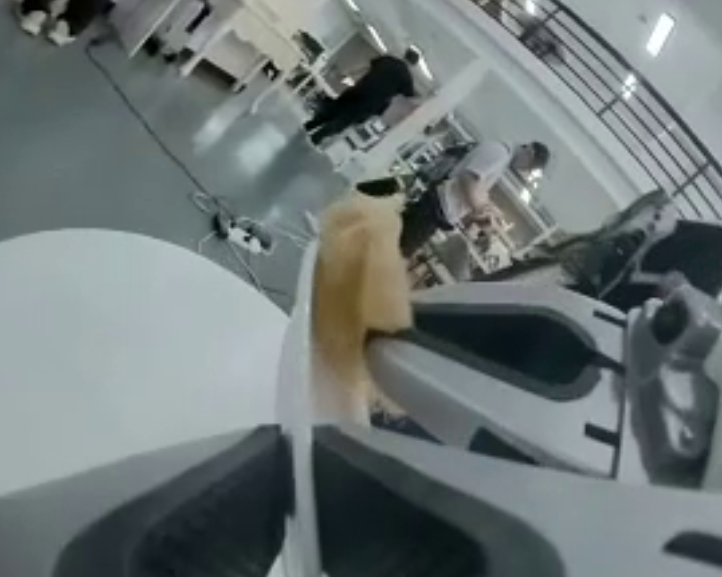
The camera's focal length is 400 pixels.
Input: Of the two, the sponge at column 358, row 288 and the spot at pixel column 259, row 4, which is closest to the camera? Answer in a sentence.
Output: Of the sponge at column 358, row 288 and the spot at pixel column 259, row 4, the camera is closer to the sponge at column 358, row 288.
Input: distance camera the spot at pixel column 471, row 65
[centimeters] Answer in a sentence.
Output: From the viewpoint of this photo, the spot at pixel column 471, row 65 is 459.3 centimeters away.
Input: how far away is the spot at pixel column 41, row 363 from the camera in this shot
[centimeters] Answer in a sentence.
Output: The distance between the lens and the spot at pixel column 41, row 363 is 20.4 centimeters.
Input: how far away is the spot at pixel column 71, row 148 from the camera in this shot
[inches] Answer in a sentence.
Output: The z-distance from the camera to the spot at pixel column 71, row 148 is 48.6 inches.
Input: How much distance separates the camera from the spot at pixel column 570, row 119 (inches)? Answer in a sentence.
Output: In this image, the depth of the spot at pixel column 570, row 119 is roughly 167.9 inches.
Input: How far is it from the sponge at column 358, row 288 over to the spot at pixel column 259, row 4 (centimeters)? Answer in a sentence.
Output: In the real scene, the sponge at column 358, row 288 and the spot at pixel column 259, row 4 are separated by 350.4 centimeters, point to point.
